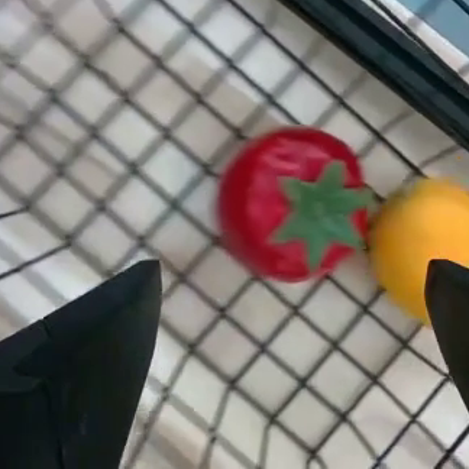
The orange lies to the gripper's right.
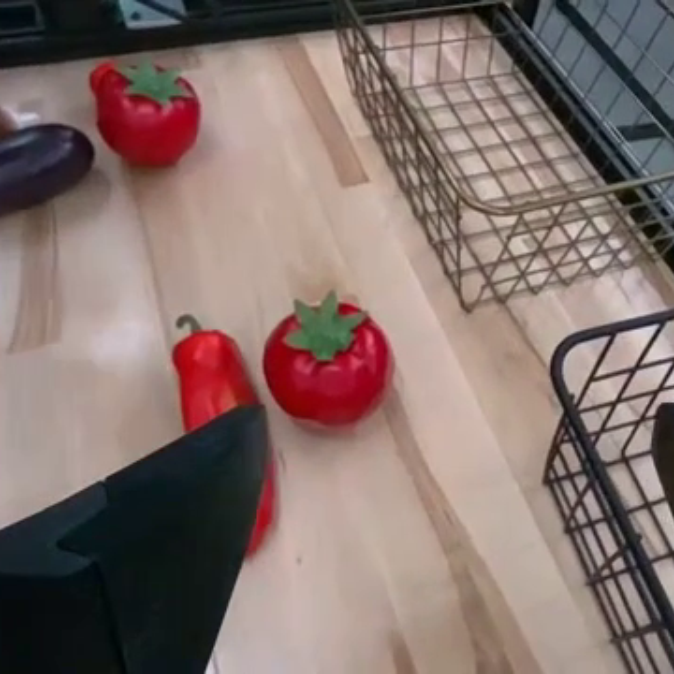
The pepper at 206,356 lies to the gripper's left.
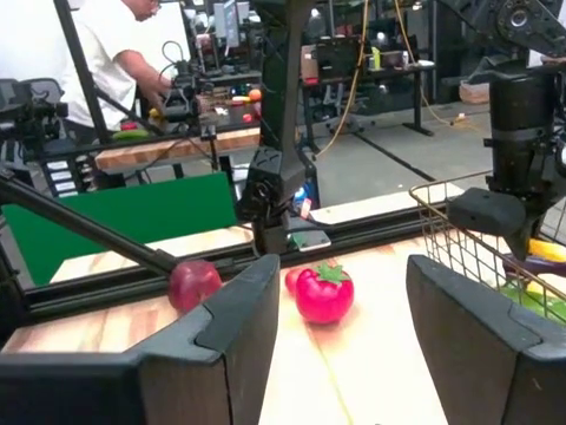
The dark red apple at 193,279 lies to the gripper's left.
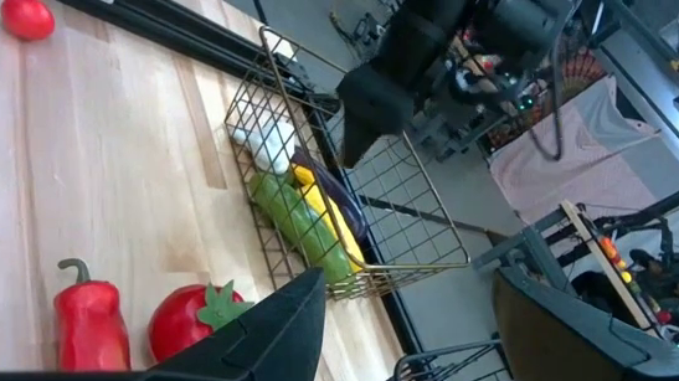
The long red pepper lies to the gripper's left.
